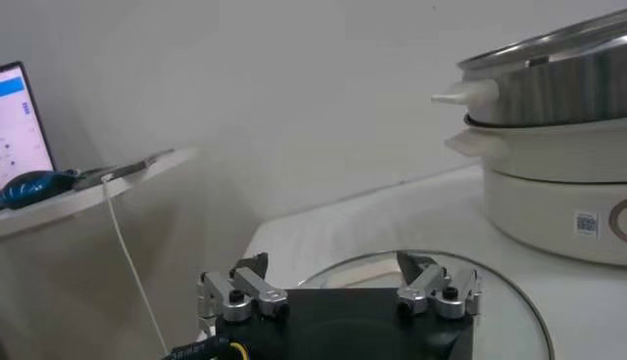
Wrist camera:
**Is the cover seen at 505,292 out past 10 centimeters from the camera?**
yes

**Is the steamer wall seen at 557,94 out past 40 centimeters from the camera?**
no

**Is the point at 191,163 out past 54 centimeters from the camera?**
yes

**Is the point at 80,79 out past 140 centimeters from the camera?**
no

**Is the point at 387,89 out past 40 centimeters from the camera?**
yes

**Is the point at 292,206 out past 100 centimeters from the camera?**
no

